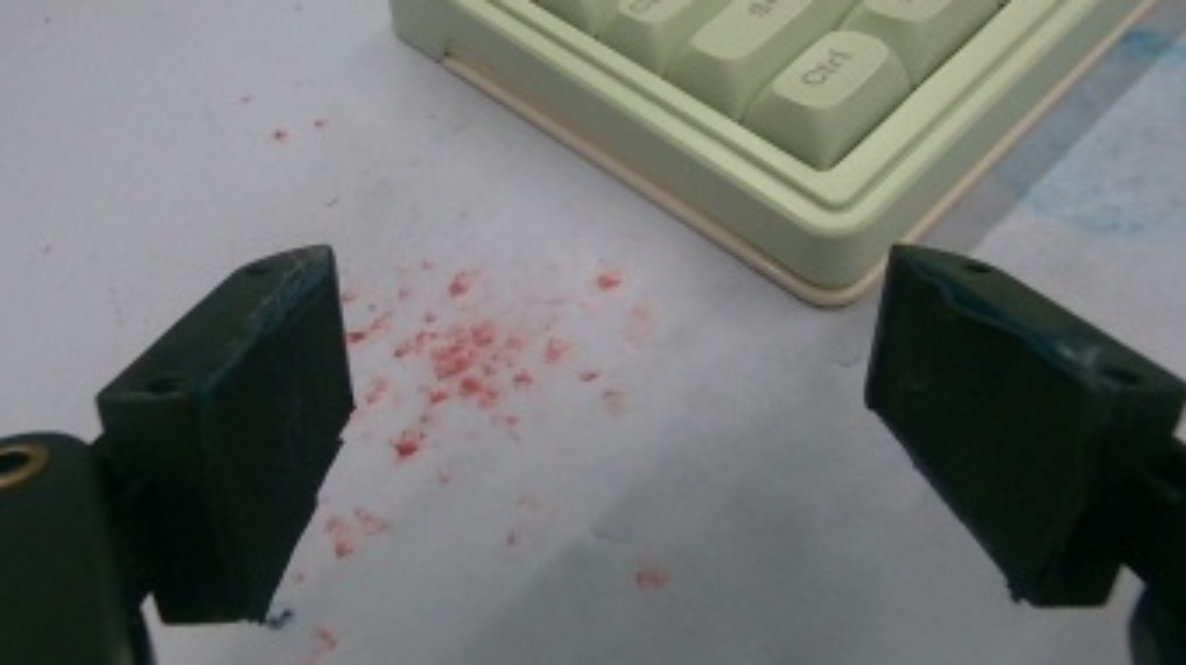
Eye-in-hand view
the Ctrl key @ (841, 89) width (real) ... 22 mm
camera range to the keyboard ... 125 mm
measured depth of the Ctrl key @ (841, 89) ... 121 mm
